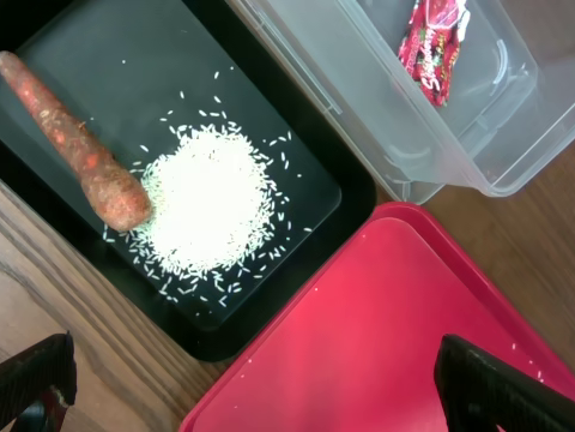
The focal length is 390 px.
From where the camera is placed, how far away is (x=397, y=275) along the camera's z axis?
0.35m

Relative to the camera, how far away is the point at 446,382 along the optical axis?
94 millimetres

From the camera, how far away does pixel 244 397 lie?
1.052 feet

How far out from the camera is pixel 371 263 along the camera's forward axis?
0.35m

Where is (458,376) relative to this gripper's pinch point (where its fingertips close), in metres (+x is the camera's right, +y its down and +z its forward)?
(0.046, 0.001, -0.007)

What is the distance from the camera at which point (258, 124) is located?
0.31 m

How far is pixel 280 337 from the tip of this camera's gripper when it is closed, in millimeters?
241

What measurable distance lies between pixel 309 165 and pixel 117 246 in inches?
6.45

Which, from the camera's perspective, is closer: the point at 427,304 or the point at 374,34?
the point at 374,34

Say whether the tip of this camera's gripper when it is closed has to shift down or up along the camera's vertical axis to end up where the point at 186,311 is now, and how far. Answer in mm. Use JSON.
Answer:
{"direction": "down", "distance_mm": 41}

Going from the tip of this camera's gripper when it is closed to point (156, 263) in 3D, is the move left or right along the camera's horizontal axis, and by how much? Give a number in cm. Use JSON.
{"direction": "left", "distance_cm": 9.3}

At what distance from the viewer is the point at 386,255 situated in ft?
1.15

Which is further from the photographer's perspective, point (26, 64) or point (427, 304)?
point (427, 304)

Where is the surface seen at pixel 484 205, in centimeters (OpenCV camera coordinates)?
(18.5, -1.0, 38.1)

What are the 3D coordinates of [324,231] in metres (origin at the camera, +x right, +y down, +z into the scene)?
(0.029, 0.012, 0.324)

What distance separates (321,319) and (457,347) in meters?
0.25

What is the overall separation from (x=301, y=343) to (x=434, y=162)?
18.2cm

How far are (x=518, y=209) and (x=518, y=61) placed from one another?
13.6 centimetres

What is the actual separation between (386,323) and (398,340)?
0.02 meters

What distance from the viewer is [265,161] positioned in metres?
0.31

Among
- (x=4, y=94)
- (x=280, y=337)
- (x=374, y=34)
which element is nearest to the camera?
(x=374, y=34)

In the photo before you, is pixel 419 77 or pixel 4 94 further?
pixel 419 77

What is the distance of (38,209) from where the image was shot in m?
0.24

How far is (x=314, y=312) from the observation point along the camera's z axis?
0.33 meters

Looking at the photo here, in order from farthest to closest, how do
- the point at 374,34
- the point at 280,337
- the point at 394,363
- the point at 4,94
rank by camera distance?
the point at 394,363, the point at 280,337, the point at 4,94, the point at 374,34

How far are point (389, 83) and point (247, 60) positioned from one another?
0.10 m

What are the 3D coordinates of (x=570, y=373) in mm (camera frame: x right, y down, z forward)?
(283, 158, 408)
